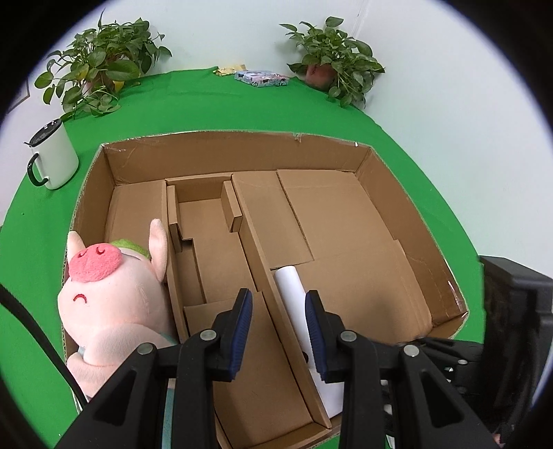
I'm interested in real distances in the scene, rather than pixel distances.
* **point-to-point distance the spot at pixel 143,267–the spot at pixel 258,306:** 0.098 metres
* **point-to-point distance the spot at pixel 182,333–the spot at pixel 359,293:** 0.217 metres
* **point-to-point distance the spot at pixel 343,124–the spot at pixel 187,352:** 0.715 metres
* **the spot at pixel 258,306 camera distance:** 0.172 metres
* **the spot at pixel 143,267 distance to camera:** 0.123 metres
* **the spot at pixel 182,333/the spot at pixel 343,124 farther from lens:** the spot at pixel 343,124
* **the spot at pixel 340,110 camera distance:** 0.683 metres
* **the spot at pixel 359,293 depth:** 0.257 metres
